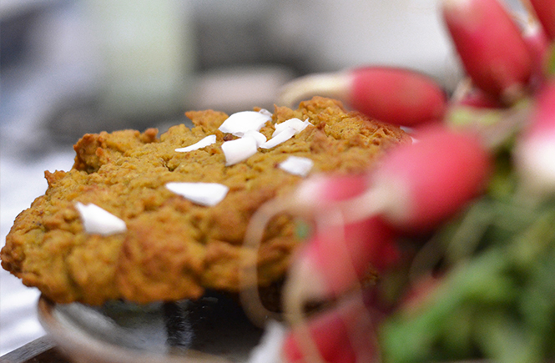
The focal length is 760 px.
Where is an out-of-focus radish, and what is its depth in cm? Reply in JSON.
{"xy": [376, 93], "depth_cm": 22.8}
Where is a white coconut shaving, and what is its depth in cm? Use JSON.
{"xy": [199, 192], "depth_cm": 25.2}
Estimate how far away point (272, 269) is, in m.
0.24
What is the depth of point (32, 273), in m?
0.25
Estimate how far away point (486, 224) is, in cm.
19.4
